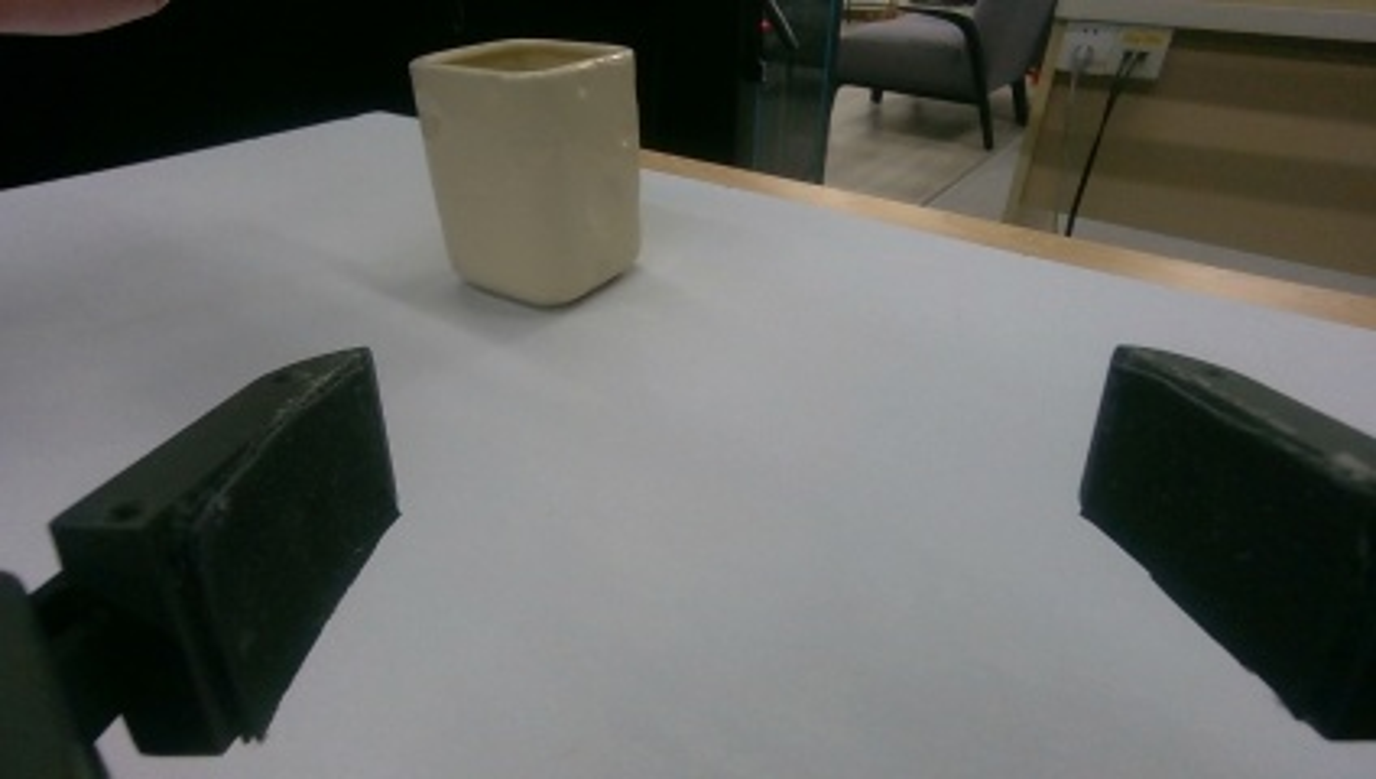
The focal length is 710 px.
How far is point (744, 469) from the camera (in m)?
0.247
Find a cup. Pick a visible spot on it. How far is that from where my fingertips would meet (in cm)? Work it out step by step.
Where the fingertips would meet: at (742, 430), depth ≈ 11.2 cm
Cup: at (530, 173), depth ≈ 30.2 cm
Forward = object depth − fingertip depth = 30.2 − 11.2 = 19.0 cm
Right of the fingertips ≈ -7.6 cm
Down from the fingertips ≈ -9.9 cm
Total distance = √(forward² + right² + down²) = √(19.0² + (-7.6)² + (-9.9)²) = 22.7 cm
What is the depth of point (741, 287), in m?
0.368
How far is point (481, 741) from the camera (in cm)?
16.6
